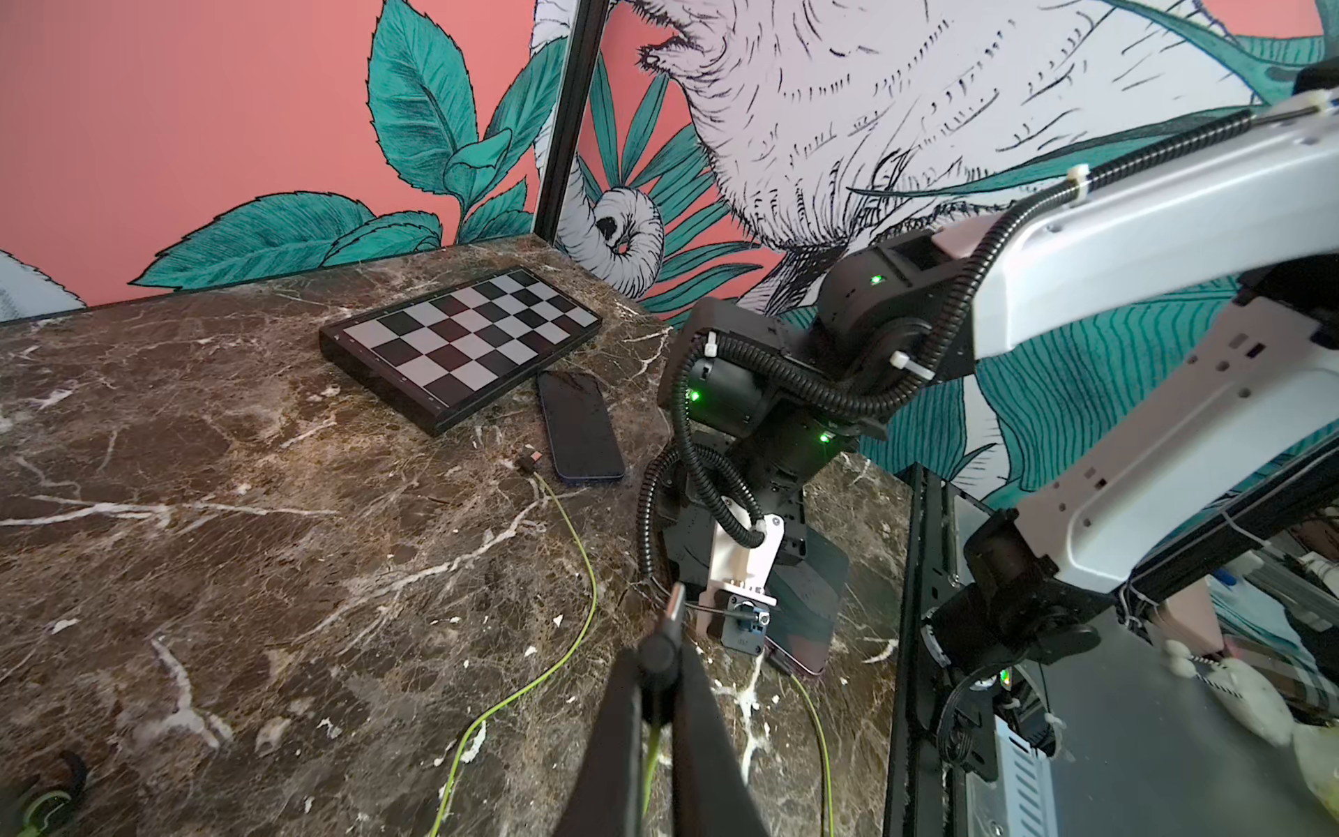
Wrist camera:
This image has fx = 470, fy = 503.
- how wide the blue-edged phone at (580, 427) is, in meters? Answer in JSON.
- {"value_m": 0.074}
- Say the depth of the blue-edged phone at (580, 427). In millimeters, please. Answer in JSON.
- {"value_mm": 491}
